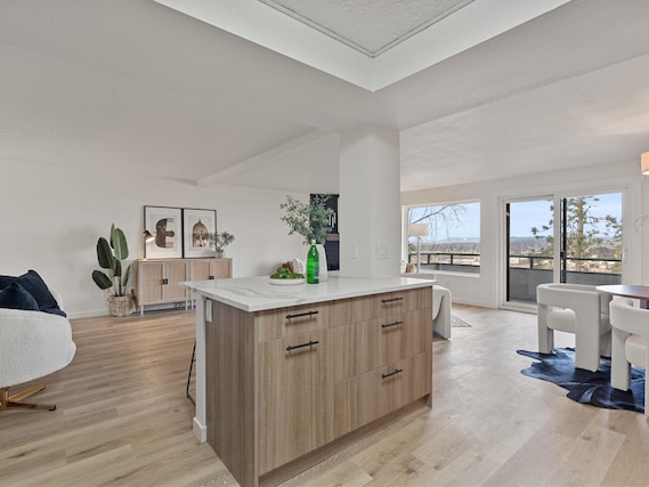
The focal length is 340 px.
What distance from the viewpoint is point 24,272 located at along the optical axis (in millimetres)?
4825

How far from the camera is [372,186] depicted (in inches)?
105

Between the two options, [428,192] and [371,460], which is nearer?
[371,460]

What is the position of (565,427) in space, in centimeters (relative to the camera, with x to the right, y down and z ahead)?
(151, 116, 217)

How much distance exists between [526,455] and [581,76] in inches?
95.3

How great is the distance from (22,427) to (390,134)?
3.25 meters

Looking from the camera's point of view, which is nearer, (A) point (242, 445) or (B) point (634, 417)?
(A) point (242, 445)

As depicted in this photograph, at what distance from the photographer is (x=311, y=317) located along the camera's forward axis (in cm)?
172

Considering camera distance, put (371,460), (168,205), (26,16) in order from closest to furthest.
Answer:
(26,16) < (371,460) < (168,205)

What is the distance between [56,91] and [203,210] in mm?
3876

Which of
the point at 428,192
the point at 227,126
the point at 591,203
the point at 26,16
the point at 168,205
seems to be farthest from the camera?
the point at 428,192

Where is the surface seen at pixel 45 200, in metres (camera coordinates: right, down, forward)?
(-4.02, -0.62, 4.92)

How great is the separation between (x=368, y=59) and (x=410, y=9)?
434mm

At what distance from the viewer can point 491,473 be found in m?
1.72

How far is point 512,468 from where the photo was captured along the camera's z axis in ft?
5.81

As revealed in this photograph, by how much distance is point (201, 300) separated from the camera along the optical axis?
2.03m

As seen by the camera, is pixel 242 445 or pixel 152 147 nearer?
pixel 242 445

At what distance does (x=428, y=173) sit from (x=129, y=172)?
4813 millimetres

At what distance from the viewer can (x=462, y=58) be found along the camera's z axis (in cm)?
174

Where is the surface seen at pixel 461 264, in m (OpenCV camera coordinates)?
(2.72, 0.41, 6.85)

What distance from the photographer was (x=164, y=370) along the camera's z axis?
10.2 feet

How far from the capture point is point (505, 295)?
19.8 feet

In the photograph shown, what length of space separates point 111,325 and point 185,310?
1185 millimetres
